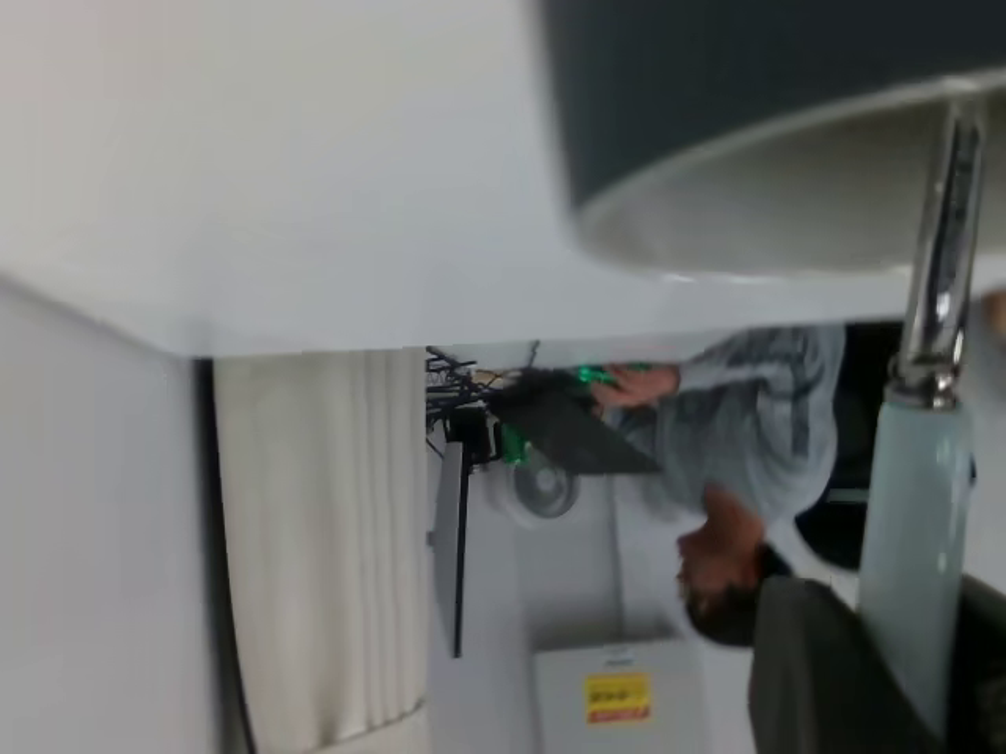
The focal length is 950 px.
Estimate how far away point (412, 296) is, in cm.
57.9
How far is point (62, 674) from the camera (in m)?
0.536
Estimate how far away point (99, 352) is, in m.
0.612
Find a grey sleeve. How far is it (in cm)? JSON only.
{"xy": [739, 426], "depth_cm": 187.6}
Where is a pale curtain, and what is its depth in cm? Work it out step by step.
Pixel: (323, 550)
Endpoints: (228, 556), (429, 550)
Size in the image = sqrt((429 - 228)^2 + (556 - 550)^2) = 201 px
True size: about 18.8 cm
Depth = focal length * true size / size in the image = 950 * 18.8 / 201 = 88.9 cm
